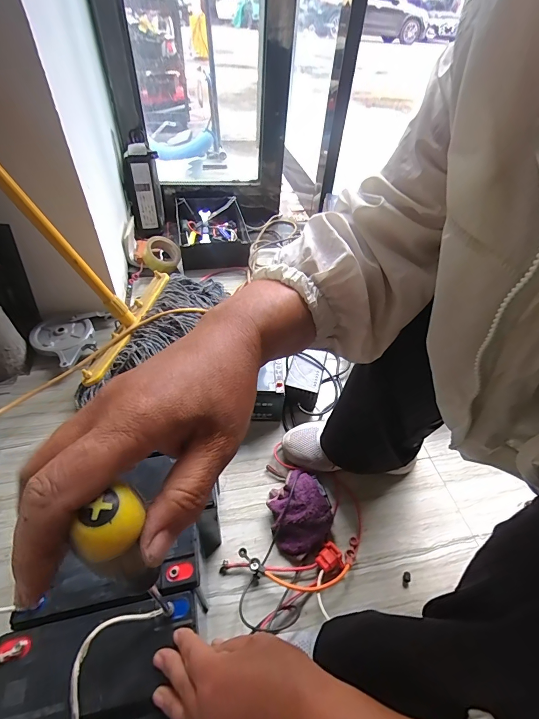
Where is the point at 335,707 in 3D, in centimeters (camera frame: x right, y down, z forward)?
(4.2, 22.3, 21.9)

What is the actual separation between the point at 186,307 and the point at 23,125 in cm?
44.8

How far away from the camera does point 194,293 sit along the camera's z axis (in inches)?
34.39

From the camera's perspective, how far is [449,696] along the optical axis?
0.692 feet

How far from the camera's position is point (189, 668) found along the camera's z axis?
275 mm

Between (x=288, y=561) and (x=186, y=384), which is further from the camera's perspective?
(x=288, y=561)

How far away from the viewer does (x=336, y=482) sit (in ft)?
1.996

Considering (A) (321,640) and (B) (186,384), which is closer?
(B) (186,384)

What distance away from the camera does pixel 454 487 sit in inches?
24.38

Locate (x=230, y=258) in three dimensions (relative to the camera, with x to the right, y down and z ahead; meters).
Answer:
(-0.120, -0.314, 1.059)

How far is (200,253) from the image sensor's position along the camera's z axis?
101.7cm

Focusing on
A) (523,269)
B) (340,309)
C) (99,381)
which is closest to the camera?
(523,269)

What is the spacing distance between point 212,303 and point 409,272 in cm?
68.1

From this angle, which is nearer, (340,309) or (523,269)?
(523,269)

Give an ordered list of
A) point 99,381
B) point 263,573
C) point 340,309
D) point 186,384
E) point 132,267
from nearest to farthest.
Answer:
point 186,384 < point 340,309 < point 263,573 < point 99,381 < point 132,267

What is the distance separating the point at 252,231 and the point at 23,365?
0.835 metres

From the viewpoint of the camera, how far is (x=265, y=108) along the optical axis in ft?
3.755

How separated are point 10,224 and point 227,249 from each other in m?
0.530

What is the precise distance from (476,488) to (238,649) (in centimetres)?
52.9

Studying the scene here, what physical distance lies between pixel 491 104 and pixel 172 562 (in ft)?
1.491

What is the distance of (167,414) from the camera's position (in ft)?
0.513

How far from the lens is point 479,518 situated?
583 mm

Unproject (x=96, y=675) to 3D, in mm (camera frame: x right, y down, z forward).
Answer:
(-152, 278, 300)
